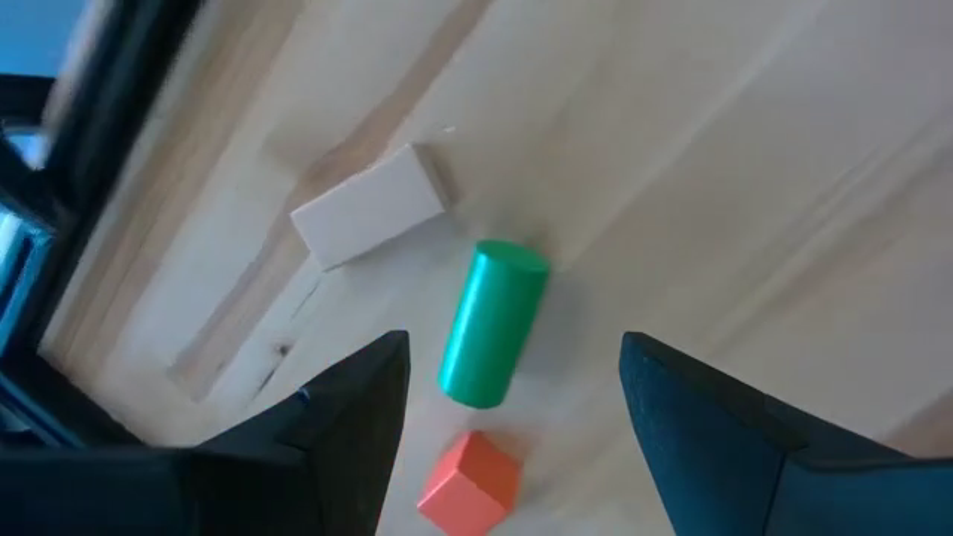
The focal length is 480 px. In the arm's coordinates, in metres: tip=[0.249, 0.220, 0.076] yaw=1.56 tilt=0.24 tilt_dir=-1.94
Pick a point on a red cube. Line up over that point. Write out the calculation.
Red cube: at (469, 484)
Where the gripper would land: (557, 260)
Error right in the image ≈ -0.032 m
Error up in the image ≈ -0.098 m
Image right, in the arm's axes = (cos(yaw), sin(yaw)) = (cos(1.56), sin(1.56)) = (0.011, 1.000)
Image up, in the arm's axes = (-sin(yaw), cos(yaw)) = (-1.000, 0.011)
Move = error right * image right + error up * image up = -0.032 * (0.011, 1.000) + (-0.098) * (-1.000, 0.011) = (0.098, -0.033) m
Goal = tip + move = (0.249, 0.220) + (0.098, -0.033) = (0.347, 0.187) m
Length of the move = sqrt(0.098^2 + (-0.033)^2) = 0.103 m
Lined up before the move (within 0.02 m)? 0.103 >= 0.02, so no
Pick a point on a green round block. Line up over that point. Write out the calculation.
Green round block: at (495, 326)
Where the gripper would land: (557, 260)
Error right in the image ≈ -0.020 m
Error up in the image ≈ -0.020 m
Image right, in the arm's axes = (cos(yaw), sin(yaw)) = (cos(1.56), sin(1.56)) = (0.011, 1.000)
Image up, in the arm's axes = (-sin(yaw), cos(yaw)) = (-1.000, 0.011)
Move = error right * image right + error up * image up = -0.020 * (0.011, 1.000) + (-0.020) * (-1.000, 0.011) = (0.020, -0.020) m
Goal = tip + move = (0.249, 0.220) + (0.020, -0.020) = (0.269, 0.200) m
Length of the move = sqrt(0.020^2 + (-0.020)^2) = 0.028 m
Lined up before the move (within 0.02 m)? 0.028 >= 0.02, so no
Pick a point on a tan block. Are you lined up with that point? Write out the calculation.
Tan block: at (374, 210)
Where the gripper would land: (557, 260)
Error right in the image ≈ -0.071 m
Error up in the image ≈ 0.021 m
Image right, in the arm's axes = (cos(yaw), sin(yaw)) = (cos(1.56), sin(1.56)) = (0.011, 1.000)
Image up, in the arm's axes = (-sin(yaw), cos(yaw)) = (-1.000, 0.011)
Move = error right * image right + error up * image up = -0.071 * (0.011, 1.000) + 0.021 * (-1.000, 0.011) = (-0.022, -0.071) m
Goal = tip + move = (0.249, 0.220) + (-0.022, -0.071) = (0.227, 0.149) m
Length of the move = sqrt((-0.022)^2 + (-0.071)^2) = 0.074 m
Lined up (within 0.02 m)? 0.074 >= 0.02, so no
